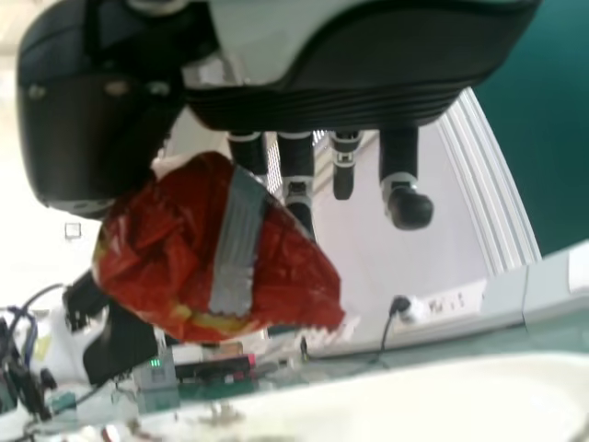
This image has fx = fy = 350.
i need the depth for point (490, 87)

~64.5 centimetres.

